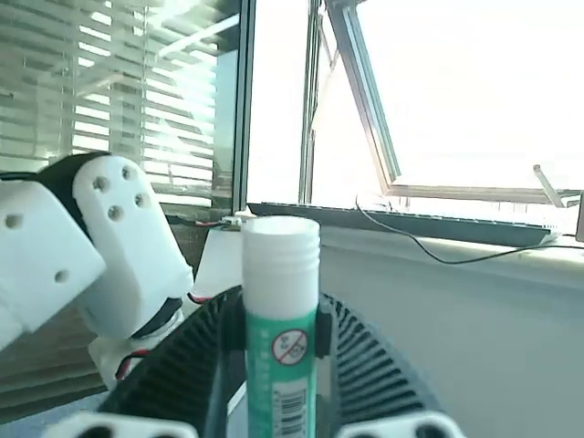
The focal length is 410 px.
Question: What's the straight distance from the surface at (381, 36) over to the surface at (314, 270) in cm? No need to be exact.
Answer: 78 cm

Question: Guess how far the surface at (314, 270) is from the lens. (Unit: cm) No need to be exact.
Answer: 11 cm

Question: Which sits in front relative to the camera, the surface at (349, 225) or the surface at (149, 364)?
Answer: the surface at (149, 364)

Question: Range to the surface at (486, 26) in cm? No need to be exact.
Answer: 65 cm

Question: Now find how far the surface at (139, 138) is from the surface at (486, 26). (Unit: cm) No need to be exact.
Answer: 58 cm

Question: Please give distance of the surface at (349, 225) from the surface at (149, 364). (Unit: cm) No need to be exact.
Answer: 47 cm

